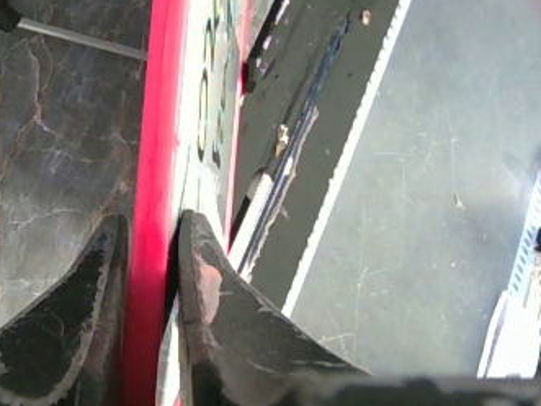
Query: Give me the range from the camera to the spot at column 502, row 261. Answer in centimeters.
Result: I'd estimate 78.5 cm.
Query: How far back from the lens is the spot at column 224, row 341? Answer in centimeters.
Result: About 8.5 cm.
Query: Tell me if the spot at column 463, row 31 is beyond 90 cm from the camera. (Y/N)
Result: N
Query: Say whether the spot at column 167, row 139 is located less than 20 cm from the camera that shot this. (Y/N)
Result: Y
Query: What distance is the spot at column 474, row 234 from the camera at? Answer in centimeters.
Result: About 72.8 cm from the camera.
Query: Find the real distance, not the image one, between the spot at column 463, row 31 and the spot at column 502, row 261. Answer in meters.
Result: 0.248 m or so.
